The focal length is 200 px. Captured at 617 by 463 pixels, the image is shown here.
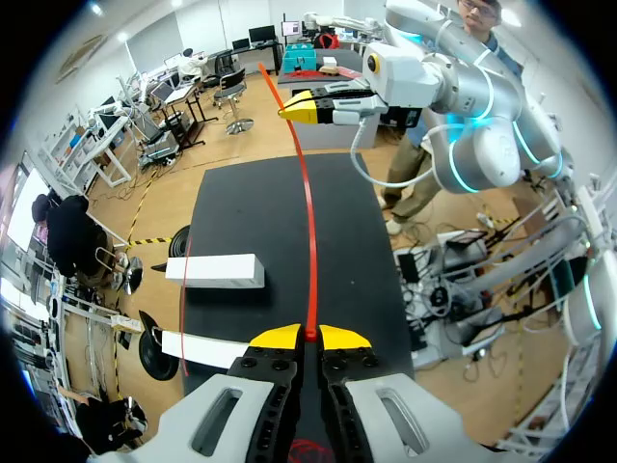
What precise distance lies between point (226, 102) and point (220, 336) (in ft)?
11.645

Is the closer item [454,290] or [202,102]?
[454,290]

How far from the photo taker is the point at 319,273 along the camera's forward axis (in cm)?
58.4

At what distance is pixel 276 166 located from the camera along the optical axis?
0.783 meters

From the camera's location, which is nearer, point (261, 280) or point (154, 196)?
point (261, 280)

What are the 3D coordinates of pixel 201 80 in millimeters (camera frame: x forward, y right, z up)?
(1653, -1360, 1932)

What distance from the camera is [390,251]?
0.611 m

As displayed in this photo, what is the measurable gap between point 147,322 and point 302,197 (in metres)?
0.871

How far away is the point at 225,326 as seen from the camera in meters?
0.510

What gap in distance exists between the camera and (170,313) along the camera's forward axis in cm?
123.6

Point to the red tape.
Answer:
(311, 222)

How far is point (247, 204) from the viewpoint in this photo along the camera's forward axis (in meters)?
0.698

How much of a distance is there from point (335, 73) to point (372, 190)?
1.309 metres

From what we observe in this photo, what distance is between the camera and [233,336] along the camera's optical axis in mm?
498

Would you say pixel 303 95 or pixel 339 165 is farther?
pixel 339 165

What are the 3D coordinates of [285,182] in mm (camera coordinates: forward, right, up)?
(739, -102, 207)

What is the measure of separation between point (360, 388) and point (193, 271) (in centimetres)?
53.0

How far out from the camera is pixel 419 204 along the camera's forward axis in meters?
1.211
